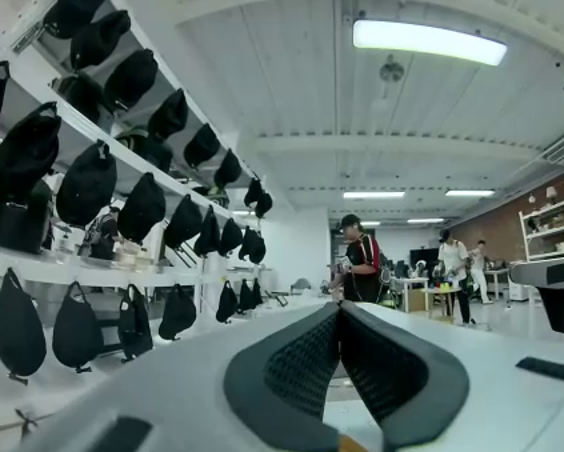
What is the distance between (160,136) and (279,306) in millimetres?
1451

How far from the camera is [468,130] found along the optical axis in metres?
1.812

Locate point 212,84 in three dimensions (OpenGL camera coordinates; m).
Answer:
(-0.748, 1.355, -1.735)

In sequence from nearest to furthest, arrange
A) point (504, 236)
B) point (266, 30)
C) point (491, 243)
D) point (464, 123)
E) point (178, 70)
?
point (266, 30)
point (178, 70)
point (464, 123)
point (504, 236)
point (491, 243)

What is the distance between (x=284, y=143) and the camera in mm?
2721

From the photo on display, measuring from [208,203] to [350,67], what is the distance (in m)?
1.713

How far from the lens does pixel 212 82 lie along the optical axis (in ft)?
5.648

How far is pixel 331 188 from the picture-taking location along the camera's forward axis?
4.375 m

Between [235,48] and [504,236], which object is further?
[504,236]

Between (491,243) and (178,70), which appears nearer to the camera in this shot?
(178,70)

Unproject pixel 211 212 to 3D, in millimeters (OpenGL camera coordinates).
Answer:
(-400, 70, -1152)

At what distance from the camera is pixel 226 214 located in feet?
4.429

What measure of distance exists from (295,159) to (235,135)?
1.276 meters

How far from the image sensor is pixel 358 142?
8.026 ft

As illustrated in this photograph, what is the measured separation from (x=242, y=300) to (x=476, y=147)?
3.574 meters

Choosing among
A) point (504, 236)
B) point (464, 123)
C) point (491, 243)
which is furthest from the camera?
point (491, 243)

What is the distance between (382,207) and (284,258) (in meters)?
2.852

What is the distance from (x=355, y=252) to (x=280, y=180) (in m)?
2.789

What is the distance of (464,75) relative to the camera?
3.692 ft

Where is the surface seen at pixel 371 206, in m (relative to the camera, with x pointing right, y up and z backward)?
(2.230, 0.484, -4.711)

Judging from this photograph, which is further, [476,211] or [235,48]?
[476,211]

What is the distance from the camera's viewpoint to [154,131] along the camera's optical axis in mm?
747

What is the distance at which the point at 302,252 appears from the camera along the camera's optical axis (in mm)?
5138
